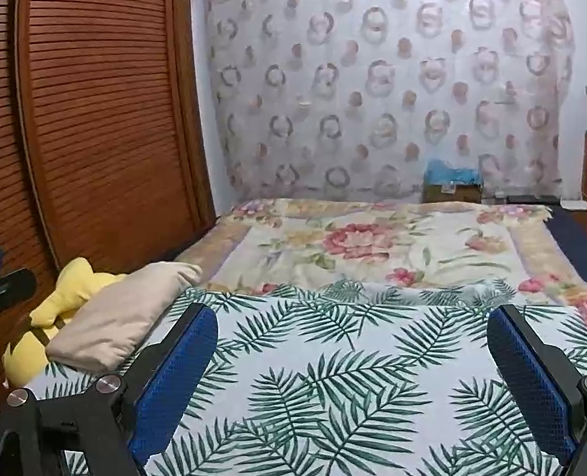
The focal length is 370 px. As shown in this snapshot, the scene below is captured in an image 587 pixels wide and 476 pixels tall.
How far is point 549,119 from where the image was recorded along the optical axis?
5.736 ft

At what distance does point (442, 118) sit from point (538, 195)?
0.794 meters

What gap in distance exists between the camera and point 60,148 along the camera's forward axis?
0.838 m

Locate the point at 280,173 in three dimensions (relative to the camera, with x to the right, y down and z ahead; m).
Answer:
(-0.092, -0.423, 2.398)

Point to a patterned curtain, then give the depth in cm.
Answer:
(390,71), 195.5 cm

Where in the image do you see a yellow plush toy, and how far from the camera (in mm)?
[70, 279], 686 mm

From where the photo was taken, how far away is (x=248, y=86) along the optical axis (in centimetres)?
223.9

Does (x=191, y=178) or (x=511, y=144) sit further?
(x=511, y=144)

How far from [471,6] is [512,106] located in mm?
661

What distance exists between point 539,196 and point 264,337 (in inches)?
85.76

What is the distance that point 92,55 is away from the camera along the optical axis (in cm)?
89.0

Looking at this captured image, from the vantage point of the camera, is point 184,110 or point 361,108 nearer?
point 184,110

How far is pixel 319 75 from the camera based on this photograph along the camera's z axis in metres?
2.086

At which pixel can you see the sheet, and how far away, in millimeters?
(344, 397), 323 millimeters

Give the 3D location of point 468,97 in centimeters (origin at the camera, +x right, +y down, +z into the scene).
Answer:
(101.2, -82.5, 187.0)

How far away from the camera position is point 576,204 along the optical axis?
1771 mm

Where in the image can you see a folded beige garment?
[117, 314]

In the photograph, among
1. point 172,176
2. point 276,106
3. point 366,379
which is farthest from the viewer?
point 276,106

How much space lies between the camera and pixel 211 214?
5.362ft

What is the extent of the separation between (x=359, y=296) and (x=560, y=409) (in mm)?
784

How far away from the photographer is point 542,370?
0.266 ft
